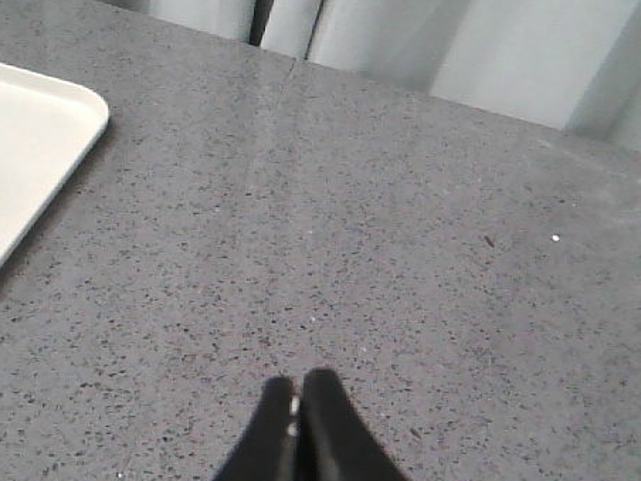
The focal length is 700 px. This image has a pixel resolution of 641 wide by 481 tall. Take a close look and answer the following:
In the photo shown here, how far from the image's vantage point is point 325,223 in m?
0.439

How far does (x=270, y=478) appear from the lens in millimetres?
82

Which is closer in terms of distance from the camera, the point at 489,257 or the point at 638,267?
the point at 489,257

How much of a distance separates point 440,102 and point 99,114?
0.291 meters

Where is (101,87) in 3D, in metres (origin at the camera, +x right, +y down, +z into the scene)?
(-0.158, -0.110, 0.498)

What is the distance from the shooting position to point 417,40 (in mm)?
617

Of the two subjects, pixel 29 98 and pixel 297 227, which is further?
pixel 29 98

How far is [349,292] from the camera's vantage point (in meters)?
0.395

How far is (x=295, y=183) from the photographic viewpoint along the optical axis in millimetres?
464

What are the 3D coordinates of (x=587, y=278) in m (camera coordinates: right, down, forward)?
(0.172, 0.025, 0.459)

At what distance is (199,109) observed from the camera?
506 mm

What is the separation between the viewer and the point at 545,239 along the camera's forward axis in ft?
1.588

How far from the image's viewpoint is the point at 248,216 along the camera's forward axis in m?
0.427

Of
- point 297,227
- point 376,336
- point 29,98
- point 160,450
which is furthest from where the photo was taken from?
point 29,98

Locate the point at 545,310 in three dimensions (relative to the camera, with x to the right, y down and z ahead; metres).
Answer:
(0.134, 0.042, 0.426)

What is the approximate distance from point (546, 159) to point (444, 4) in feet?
0.522

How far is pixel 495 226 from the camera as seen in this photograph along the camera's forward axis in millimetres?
482

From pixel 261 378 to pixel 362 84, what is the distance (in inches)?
13.10

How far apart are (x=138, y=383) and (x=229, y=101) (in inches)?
10.62

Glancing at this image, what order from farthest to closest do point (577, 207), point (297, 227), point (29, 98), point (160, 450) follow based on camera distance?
point (577, 207) > point (29, 98) > point (297, 227) > point (160, 450)

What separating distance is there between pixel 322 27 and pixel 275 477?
555 mm

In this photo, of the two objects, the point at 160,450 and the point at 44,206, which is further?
the point at 44,206

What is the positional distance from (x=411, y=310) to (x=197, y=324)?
0.123 metres
